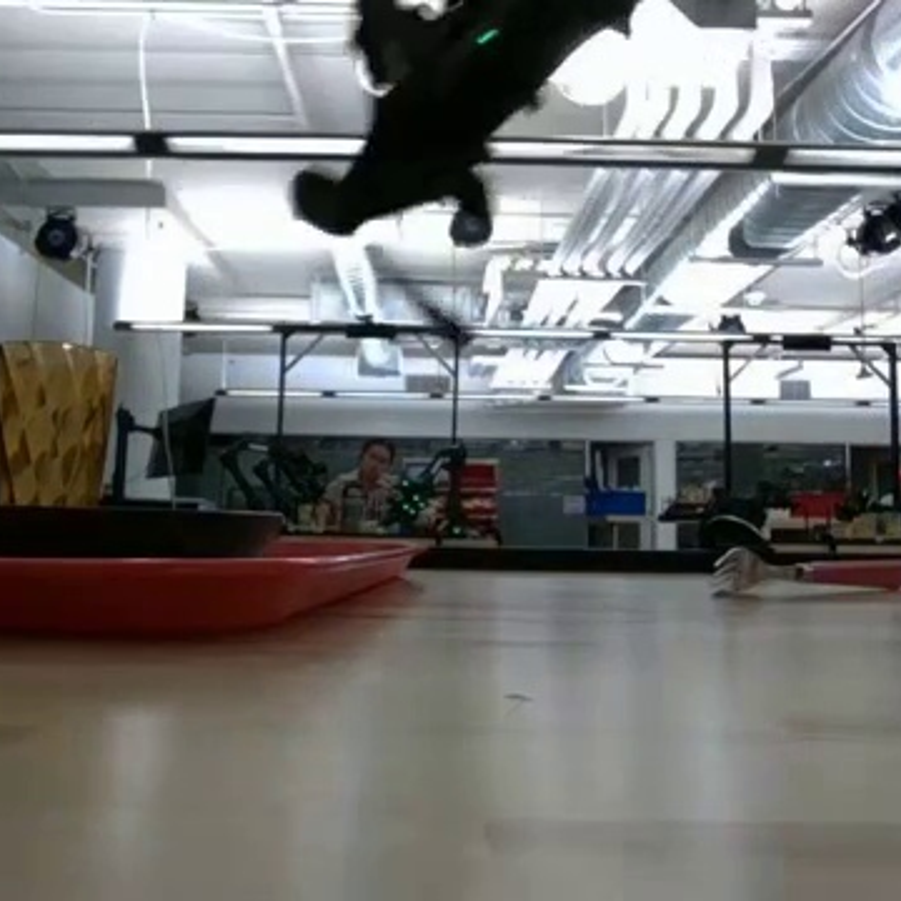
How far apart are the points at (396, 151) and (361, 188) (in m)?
0.030
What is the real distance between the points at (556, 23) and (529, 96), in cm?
4.1
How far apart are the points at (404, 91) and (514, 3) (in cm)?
8.1
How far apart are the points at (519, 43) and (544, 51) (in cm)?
1.7
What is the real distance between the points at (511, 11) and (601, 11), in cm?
5.5
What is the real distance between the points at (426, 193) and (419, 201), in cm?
0.7
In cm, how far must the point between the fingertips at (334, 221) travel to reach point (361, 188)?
2.7
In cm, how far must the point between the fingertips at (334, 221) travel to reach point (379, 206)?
2.9
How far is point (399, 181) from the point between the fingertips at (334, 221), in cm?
4.9
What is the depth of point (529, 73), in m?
0.471
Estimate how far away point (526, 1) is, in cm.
46.2
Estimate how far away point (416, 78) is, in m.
0.405
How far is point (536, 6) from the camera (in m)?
0.461
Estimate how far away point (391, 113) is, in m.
0.463
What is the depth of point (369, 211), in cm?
49.5
